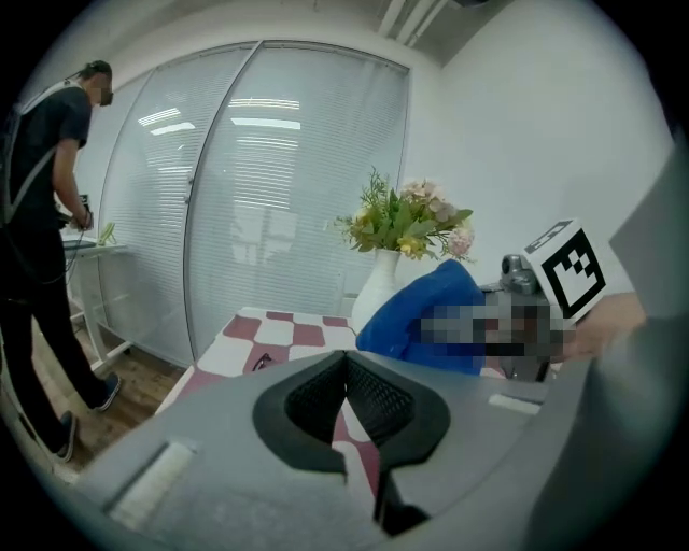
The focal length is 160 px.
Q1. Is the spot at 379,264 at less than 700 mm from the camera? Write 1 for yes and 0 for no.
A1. 1

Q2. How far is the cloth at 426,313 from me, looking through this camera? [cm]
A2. About 14.3 cm.

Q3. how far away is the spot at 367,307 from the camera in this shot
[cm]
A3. It's roughly 32.4 cm from the lens.

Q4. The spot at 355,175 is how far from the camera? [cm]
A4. Roughly 71.5 cm.

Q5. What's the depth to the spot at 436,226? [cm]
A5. 25.1 cm from the camera.

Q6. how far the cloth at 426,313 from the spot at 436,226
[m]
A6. Just about 0.179 m.

